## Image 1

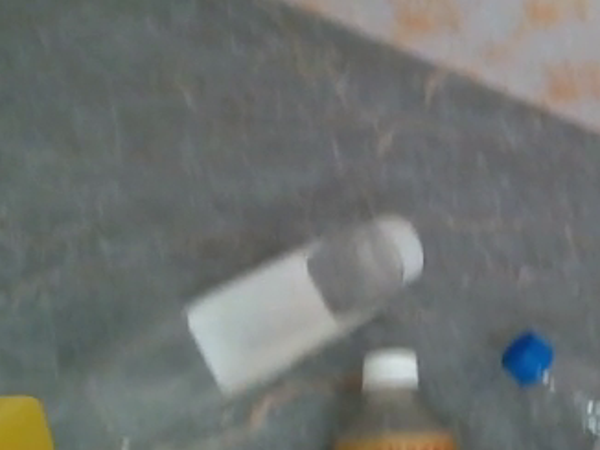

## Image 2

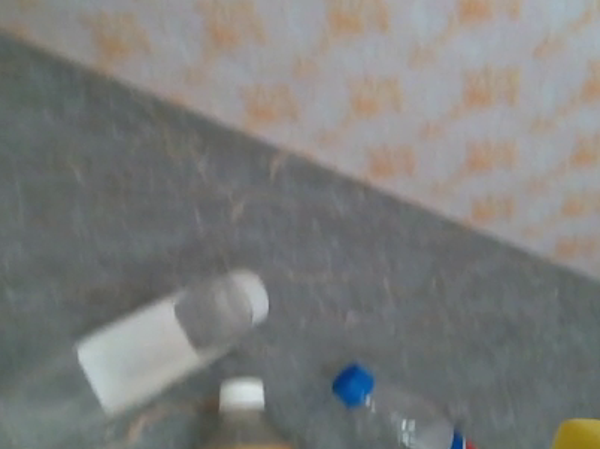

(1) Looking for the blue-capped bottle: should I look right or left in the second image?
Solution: Right
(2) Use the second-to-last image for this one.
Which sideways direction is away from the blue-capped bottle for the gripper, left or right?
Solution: Left
